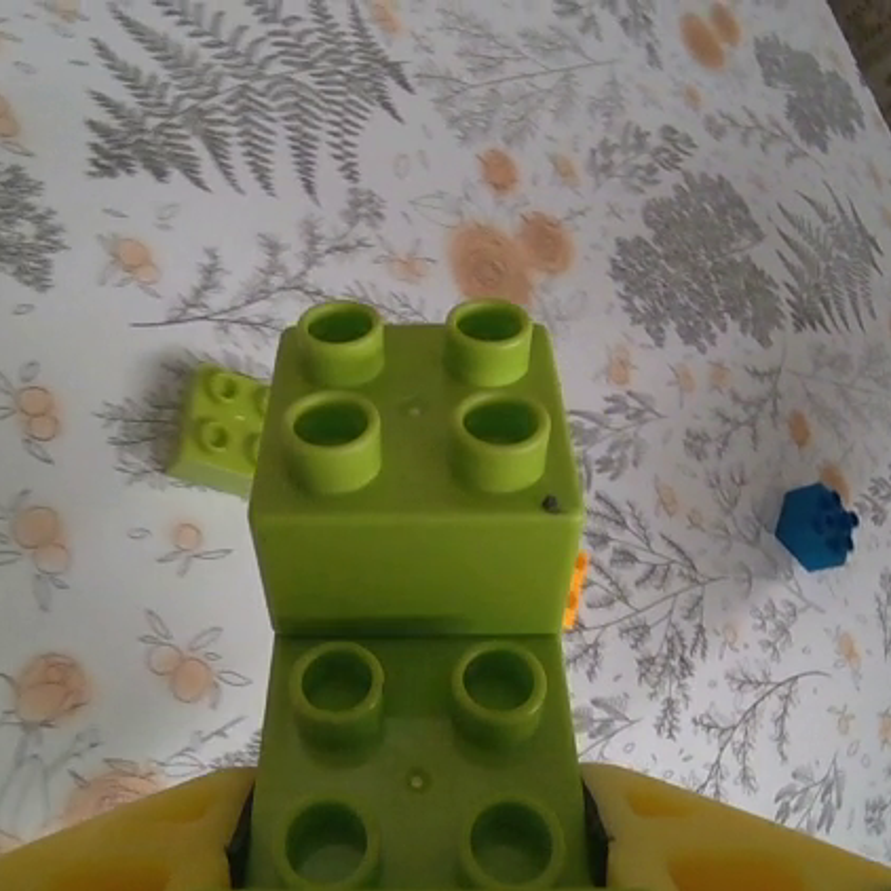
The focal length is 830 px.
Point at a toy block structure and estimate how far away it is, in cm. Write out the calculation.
Position in the image: (226, 402)
Edges: (206, 487), (235, 372)
Size in the image = √((235 - 206)² + (487 - 372)²) = 119 px
Physical size ≈ 3.6 cm
Depth = focal length × physical size / size in the image = 830 × 3.6 / 119 = 25.1 cm
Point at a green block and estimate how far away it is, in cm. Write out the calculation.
Position in the image: (419, 512)
Edges: (258, 468), (575, 468)
Size in the image = 575 - 258 = 317 px
Physical size ≈ 3.1 cm
Depth = focal length × physical size / size in the image = 830 × 3.1 / 317 = 8.1 cm
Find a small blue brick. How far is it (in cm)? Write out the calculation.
Position in the image: (818, 526)
Edges: (788, 495), (845, 557)
Size in the image = √((845 - 788)² + (557 - 495)²) = 84 px
Physical size ≈ 4.1 cm
Depth = focal length × physical size / size in the image = 830 × 4.1 / 84 = 40.5 cm
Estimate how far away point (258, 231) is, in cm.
29.3
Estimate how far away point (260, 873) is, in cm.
7.3
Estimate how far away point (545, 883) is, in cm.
7.0
